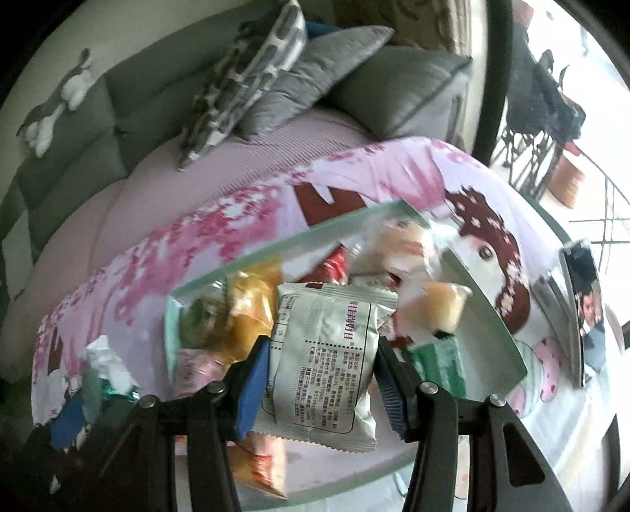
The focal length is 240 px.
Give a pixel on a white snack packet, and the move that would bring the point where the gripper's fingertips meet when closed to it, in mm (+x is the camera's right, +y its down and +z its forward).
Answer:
[327,362], offset (2, 2, -24)

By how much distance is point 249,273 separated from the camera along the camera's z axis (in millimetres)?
206

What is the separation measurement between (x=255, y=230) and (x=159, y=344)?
0.189 metres

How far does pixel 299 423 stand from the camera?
0.338 feet

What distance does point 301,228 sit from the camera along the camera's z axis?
29.1 centimetres

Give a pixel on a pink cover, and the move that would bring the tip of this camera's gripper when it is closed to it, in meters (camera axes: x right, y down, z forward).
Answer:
[197, 165], offset (-0.259, -0.273, 0.295)

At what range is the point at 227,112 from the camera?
374 mm

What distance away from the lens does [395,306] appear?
0.385ft

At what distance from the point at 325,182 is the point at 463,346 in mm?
277

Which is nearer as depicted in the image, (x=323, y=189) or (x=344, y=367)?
(x=344, y=367)

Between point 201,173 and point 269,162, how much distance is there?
0.145 m

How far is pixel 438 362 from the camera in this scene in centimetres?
15.2

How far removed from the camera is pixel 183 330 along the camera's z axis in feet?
0.716

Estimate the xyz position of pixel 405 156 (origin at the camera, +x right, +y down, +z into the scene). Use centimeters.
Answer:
(14.3, -20.3, 34.9)

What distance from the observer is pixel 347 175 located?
33.6cm

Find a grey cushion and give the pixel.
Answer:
[315, 67]

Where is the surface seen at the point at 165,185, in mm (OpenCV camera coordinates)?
(-332, -199, 419)

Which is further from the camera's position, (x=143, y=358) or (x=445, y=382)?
(x=143, y=358)

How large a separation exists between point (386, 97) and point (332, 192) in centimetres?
26.5

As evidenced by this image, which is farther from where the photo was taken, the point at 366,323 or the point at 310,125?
the point at 310,125

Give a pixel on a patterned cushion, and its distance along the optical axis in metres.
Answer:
(244, 78), 0.318 metres
